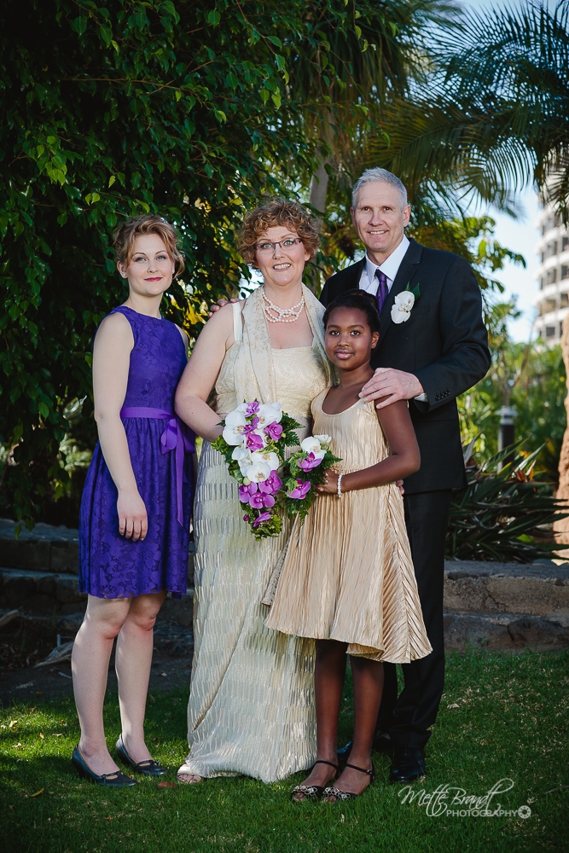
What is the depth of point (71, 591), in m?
6.902
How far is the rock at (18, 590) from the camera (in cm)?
698.0
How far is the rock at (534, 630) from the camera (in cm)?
560.9
